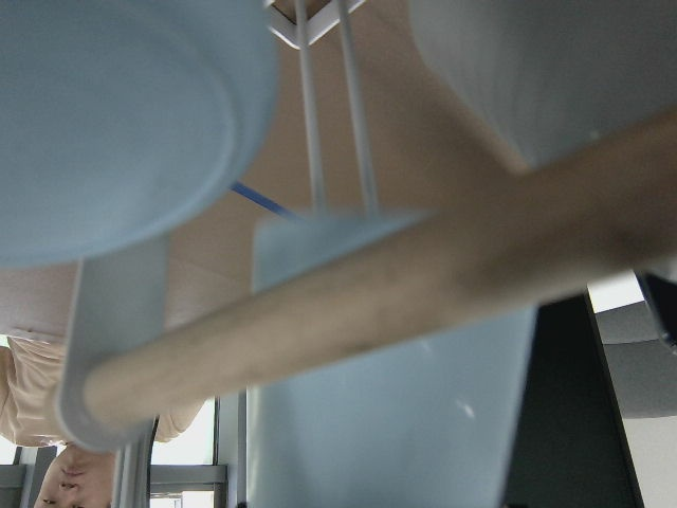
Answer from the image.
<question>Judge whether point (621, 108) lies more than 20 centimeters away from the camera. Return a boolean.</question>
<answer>false</answer>
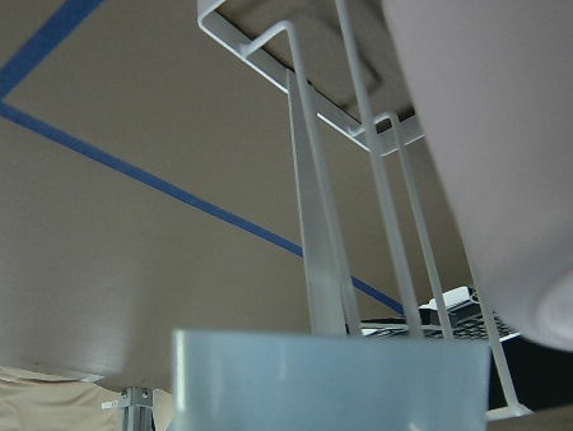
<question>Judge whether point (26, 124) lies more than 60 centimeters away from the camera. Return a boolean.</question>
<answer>false</answer>
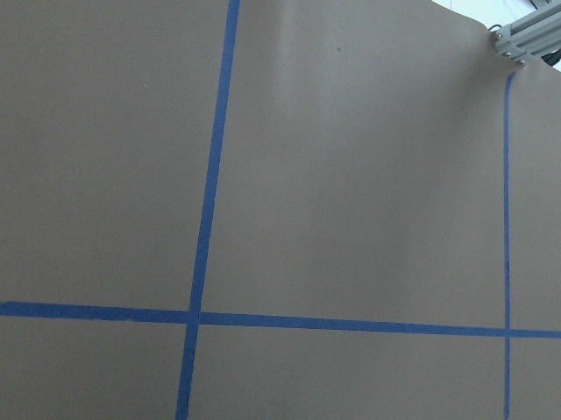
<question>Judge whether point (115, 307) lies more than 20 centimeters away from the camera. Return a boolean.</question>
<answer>true</answer>
